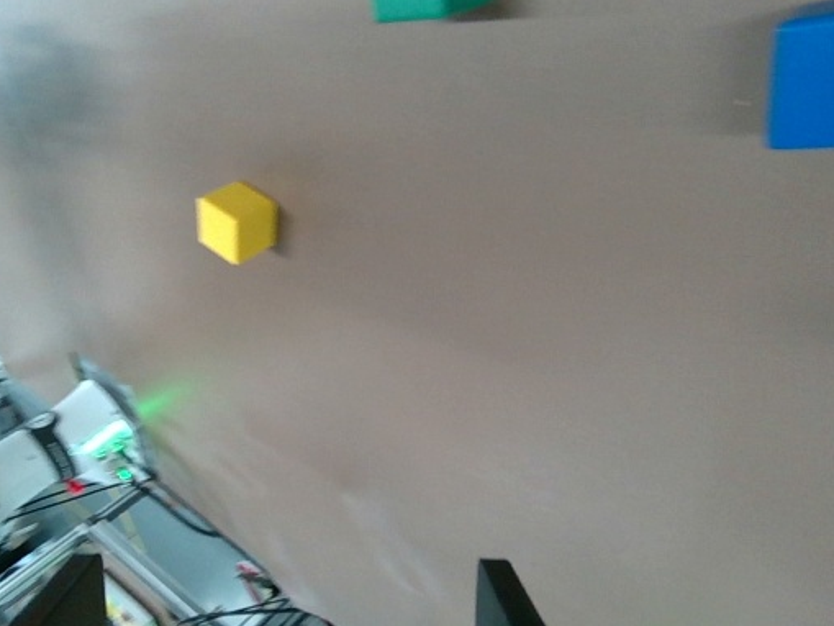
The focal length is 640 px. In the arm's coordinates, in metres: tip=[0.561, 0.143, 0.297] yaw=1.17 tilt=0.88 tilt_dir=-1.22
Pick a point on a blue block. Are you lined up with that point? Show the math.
Blue block: pixel (815, 94)
Spot straight below the gripper: (678, 190)
Gap right in the picture ≈ 0.044 m
Gap up in the picture ≈ 0.072 m
Picture right, in the arm's axes = (cos(yaw), sin(yaw)) = (cos(1.17), sin(1.17)) = (0.390, 0.921)
Picture up, in the arm's axes = (-sin(yaw), cos(yaw)) = (-0.921, 0.390)
Move = gap right × picture right + gap up × picture up = 0.044 × (0.390, 0.921) + 0.072 × (-0.921, 0.390) = (-0.049, 0.069) m
Goal = tip + move = (0.561, 0.143) + (-0.049, 0.069) = (0.512, 0.212) m
Distance to move = √((-0.049)² + 0.069²) = 0.085 m
Lined up (within 0.02 m)? 0.085 ≥ 0.02, so no
